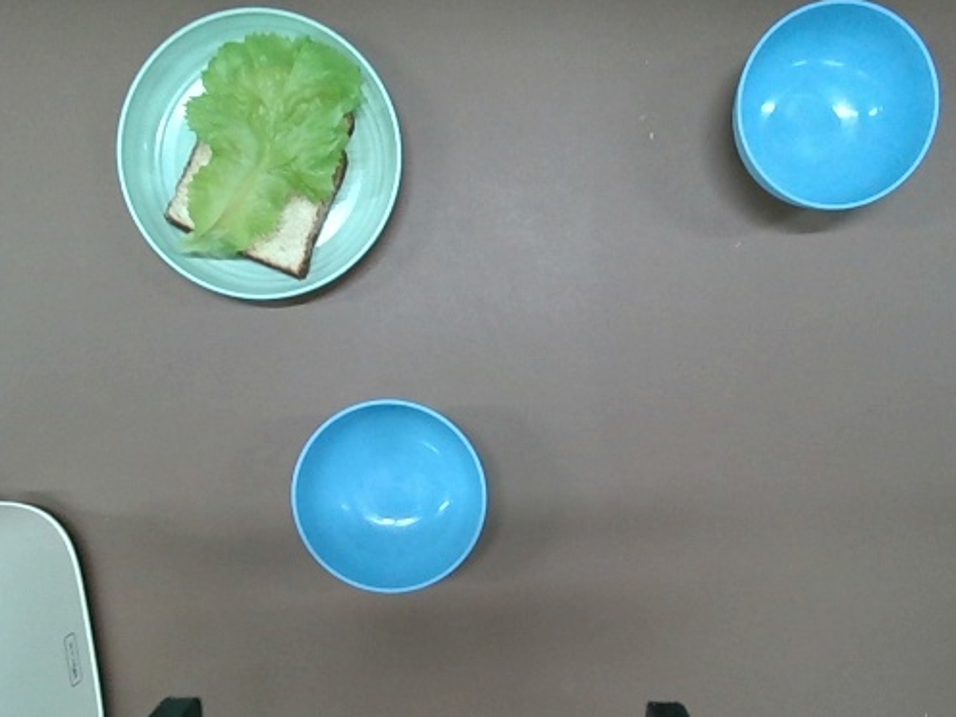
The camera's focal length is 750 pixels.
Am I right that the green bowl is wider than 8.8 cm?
Yep
